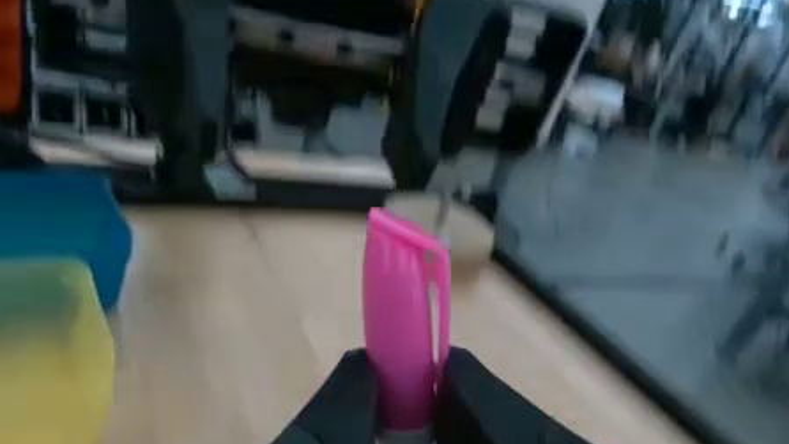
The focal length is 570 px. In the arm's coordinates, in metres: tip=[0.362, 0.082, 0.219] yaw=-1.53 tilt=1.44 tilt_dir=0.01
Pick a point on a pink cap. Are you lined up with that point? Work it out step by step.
Pink cap: at (404, 313)
Going straight down, the gripper lands at: (395, 369)
Error right in the picture: about -0.004 m
Error up in the picture: about -0.011 m, after correcting for the viewing angle (in raw pixels, the point is above the landing spot)
Picture right, in the arm's axes = (cos(yaw), sin(yaw)) = (cos(-1.53), sin(-1.53)) = (0.041, -0.999)
Picture up, in the arm's axes = (-sin(yaw), cos(yaw)) = (0.999, 0.041)
Move = error right * picture right + error up * picture up = -0.004 * (0.041, -0.999) + (-0.011) * (0.999, 0.041) = (-0.011, 0.004) m
New position = tip + move = (0.362, 0.082) + (-0.011, 0.004) = (0.351, 0.086) m
Length of the move = sqrt((-0.011)^2 + 0.004^2) = 0.012 m
Lined up (within 0.02 m)? 0.012 < 0.02, so yes
